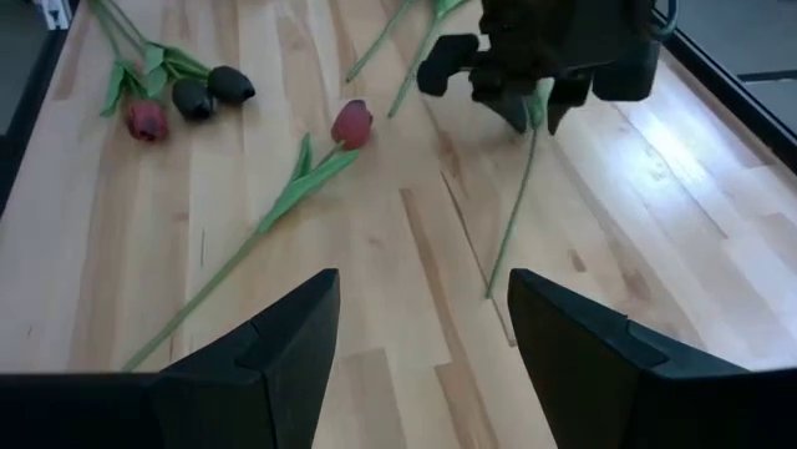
Question: Find the gripper displacement, left-right and up-down in the camera view, that aligns it with the black tulip located at (x=231, y=87). In centimetres, please.
Answer: Left 17.2 centimeters; up 4.0 centimeters.

Question: Need the vertical delta between the gripper's pointing axis and the red tulip located at (x=353, y=122) in end-effector coordinates. In centimetres, please.
Answer: Up 1.0 centimeters.

Question: what's the side-to-side gap from the fingers to the red tulip located at (x=353, y=122)
In centimetres, please.
Answer: Left 5.1 centimeters.

